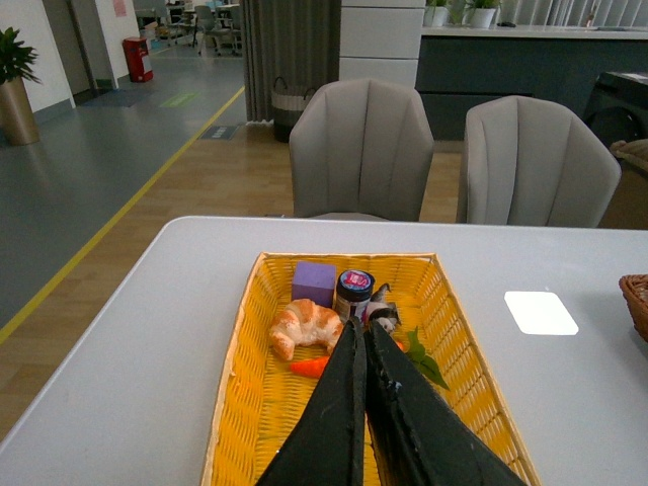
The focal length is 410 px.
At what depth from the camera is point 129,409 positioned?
46.7cm

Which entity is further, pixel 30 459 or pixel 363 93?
pixel 363 93

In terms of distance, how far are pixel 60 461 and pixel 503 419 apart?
0.45 m

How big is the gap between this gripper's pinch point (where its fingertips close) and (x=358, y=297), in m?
0.42

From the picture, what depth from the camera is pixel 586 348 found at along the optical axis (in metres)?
0.56

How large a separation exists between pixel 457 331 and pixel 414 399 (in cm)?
46.7

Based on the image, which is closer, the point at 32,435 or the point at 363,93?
the point at 32,435

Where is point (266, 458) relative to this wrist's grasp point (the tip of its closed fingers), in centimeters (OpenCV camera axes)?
(-6.6, 18.9, 30.0)

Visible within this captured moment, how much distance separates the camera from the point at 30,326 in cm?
158.6

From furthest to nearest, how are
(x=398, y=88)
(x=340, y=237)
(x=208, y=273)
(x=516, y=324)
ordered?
(x=398, y=88) → (x=340, y=237) → (x=208, y=273) → (x=516, y=324)

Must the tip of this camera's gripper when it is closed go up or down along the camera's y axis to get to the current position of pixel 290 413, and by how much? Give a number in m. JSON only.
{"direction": "down", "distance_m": 0.162}

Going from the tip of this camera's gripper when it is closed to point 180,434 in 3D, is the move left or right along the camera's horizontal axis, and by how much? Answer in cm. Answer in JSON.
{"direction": "left", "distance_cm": 16.5}

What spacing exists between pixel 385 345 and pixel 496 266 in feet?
2.33

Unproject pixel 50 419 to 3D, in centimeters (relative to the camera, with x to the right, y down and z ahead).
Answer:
(-31.1, 19.5, 45.6)

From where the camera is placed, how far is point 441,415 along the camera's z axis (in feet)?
0.22

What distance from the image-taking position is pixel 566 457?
42.2 cm

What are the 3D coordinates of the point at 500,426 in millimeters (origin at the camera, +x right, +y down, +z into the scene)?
(173, 174, 390)

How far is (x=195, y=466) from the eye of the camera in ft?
1.34

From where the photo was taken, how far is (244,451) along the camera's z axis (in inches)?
15.37

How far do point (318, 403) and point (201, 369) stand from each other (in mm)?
492

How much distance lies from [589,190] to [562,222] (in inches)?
4.64

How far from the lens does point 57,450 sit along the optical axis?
42.5 cm

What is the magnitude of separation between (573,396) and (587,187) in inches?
34.01

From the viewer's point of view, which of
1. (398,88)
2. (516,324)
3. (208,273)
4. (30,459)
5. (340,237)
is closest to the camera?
(30,459)

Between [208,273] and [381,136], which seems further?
[381,136]

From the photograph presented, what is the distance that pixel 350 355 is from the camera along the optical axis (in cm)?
8.2

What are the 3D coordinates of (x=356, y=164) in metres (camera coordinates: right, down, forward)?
(0.105, -0.263, 1.265)
